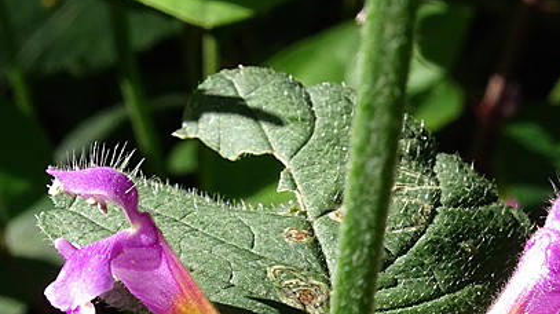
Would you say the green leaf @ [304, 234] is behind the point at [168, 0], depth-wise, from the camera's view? Nope
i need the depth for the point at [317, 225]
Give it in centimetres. About 9 centimetres
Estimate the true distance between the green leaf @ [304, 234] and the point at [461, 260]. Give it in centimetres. About 1 centimetre
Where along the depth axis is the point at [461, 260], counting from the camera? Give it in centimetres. About 9 centimetres
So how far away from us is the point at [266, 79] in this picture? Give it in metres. About 0.10 metres
